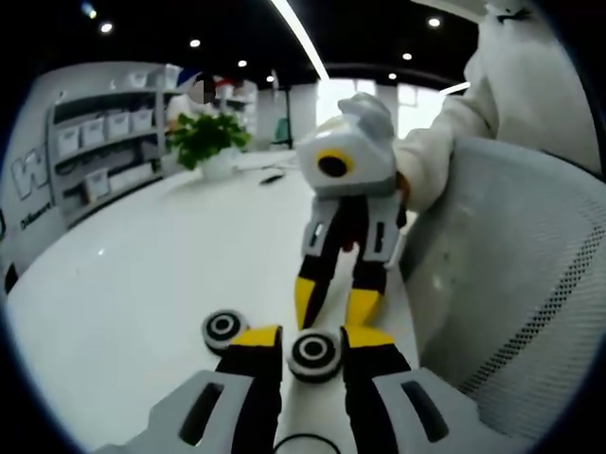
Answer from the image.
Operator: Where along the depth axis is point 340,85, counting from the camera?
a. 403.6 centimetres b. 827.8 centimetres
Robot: a.
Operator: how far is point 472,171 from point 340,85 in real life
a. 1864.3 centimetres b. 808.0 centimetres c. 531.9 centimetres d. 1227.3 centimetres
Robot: c.
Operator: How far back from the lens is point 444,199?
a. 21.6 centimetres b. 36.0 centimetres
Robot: a.
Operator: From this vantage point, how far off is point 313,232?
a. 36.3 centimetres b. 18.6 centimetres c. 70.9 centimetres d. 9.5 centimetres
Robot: b.
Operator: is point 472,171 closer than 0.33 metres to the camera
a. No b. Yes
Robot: b.
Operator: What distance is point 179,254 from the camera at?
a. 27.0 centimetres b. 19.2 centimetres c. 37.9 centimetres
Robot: a.
